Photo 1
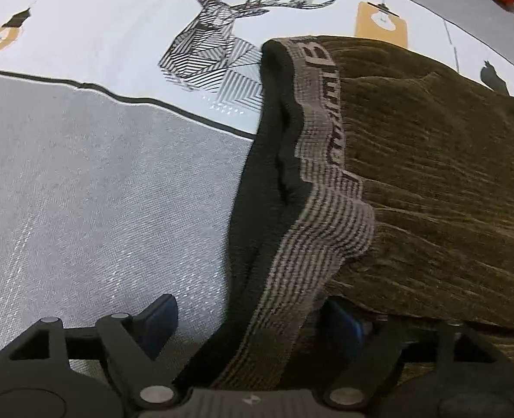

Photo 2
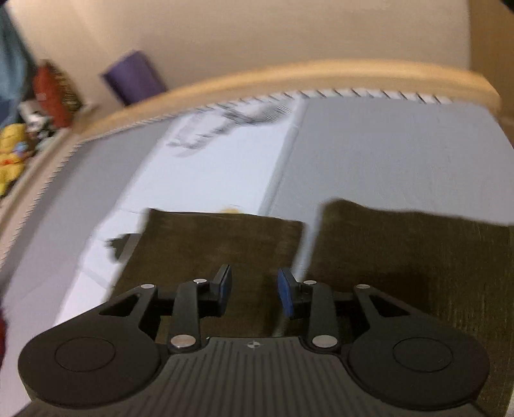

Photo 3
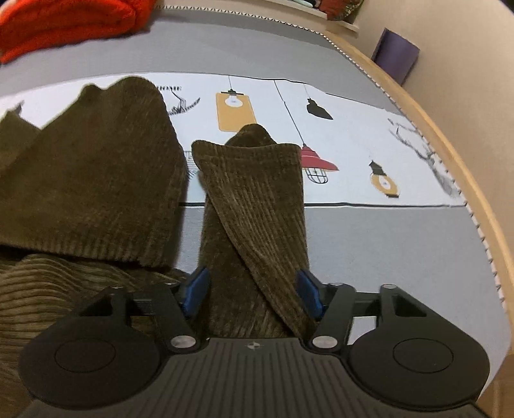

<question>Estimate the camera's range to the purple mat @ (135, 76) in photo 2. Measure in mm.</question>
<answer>890 millimetres.</answer>
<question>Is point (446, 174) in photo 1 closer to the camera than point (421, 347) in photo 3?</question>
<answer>No.</answer>
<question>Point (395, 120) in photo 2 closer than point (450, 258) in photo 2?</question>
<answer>No.</answer>
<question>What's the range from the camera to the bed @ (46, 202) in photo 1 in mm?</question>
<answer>180 millimetres.</answer>
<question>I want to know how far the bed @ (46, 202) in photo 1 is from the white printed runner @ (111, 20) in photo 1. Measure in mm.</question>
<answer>190 millimetres.</answer>
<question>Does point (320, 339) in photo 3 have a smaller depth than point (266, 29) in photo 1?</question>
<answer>Yes.</answer>
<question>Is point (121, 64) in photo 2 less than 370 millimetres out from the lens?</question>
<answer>No.</answer>
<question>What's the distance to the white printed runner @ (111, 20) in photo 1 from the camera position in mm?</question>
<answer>249 millimetres.</answer>
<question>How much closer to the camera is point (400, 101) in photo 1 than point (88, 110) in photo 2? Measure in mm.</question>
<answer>758 millimetres.</answer>
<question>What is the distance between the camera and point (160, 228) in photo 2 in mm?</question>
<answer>335 millimetres.</answer>
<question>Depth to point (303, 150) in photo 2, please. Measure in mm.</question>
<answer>338 millimetres.</answer>
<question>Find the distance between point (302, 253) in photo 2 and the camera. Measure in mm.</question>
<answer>245 millimetres.</answer>
